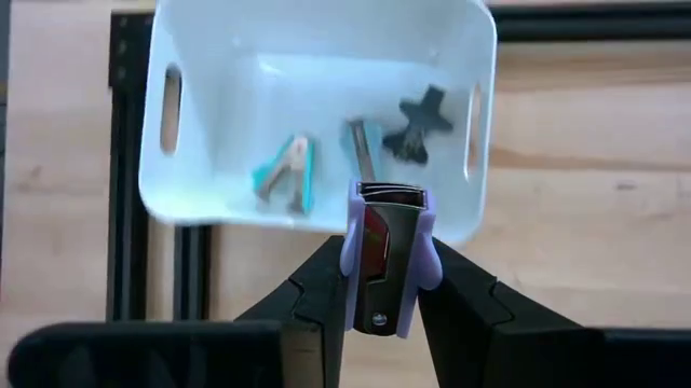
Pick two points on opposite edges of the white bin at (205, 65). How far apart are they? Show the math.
True size ≈ 20.5 cm
Edge pixels: (146, 97), (490, 124)
Size in the image = √((490 - 146)² + (124 - 97)²) = 345 px
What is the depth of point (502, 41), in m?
0.27
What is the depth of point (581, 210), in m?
0.27
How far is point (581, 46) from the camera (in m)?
0.27
